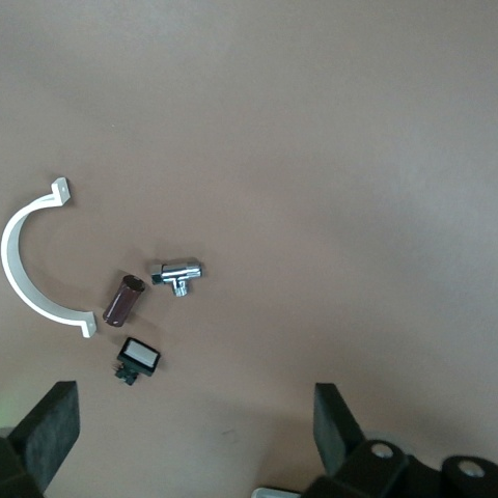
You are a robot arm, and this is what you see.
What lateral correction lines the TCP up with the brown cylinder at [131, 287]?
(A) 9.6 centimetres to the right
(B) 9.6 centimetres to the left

(B) 9.6 centimetres to the left

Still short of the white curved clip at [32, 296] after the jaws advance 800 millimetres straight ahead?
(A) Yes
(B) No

(B) No

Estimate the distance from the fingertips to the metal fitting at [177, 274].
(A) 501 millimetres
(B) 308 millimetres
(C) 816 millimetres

(B) 308 millimetres

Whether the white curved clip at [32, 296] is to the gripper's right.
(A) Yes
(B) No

(B) No

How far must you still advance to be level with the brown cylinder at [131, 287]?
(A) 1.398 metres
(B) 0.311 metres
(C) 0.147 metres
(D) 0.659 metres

(B) 0.311 metres

